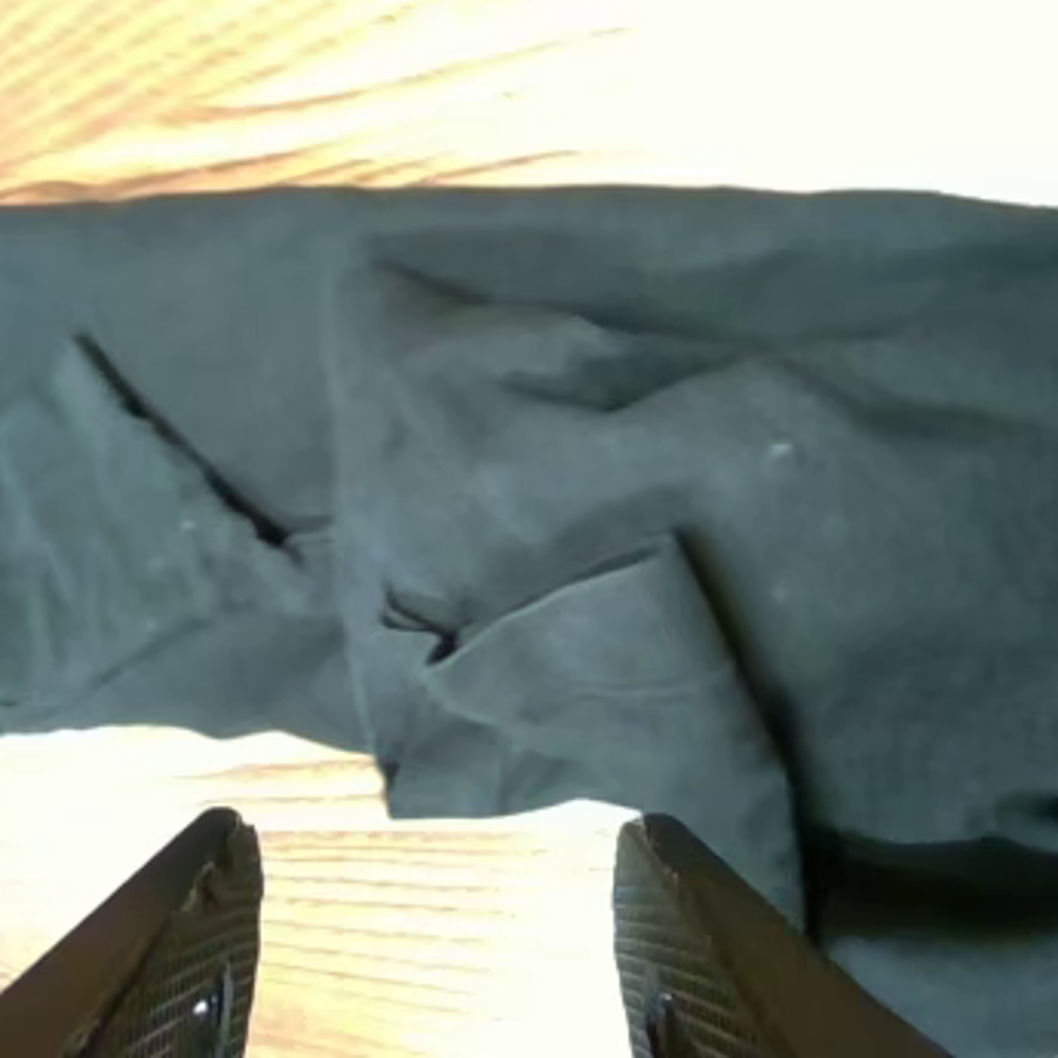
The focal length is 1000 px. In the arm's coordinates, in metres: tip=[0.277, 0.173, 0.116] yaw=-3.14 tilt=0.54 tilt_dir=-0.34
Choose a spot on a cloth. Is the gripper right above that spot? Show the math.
Cloth: pixel (719, 507)
Going straight down, the gripper lands at: (710, 572)
Error right in the picture: about 0.000 m
Error up in the picture: about 0.011 m
Picture right, in the arm's axes = (cos(yaw), sin(yaw)) = (cos(-3.14), sin(-3.14)) = (-1.000, -0.002)
Picture up, in the arm's axes = (-sin(yaw), cos(yaw)) = (0.002, -1.000)
Move = error right * picture right + error up * picture up = 0.000 * (-1.000, -0.002) + 0.011 * (0.002, -1.000) = (0.000, -0.011) m
New position = tip + move = (0.277, 0.173) + (0.000, -0.011) = (0.277, 0.162) m
Length of the move = sqrt(0.000^2 + (-0.011)^2) = 0.011 m
Lined up (within 0.02 m)? 0.011 < 0.02, so yes
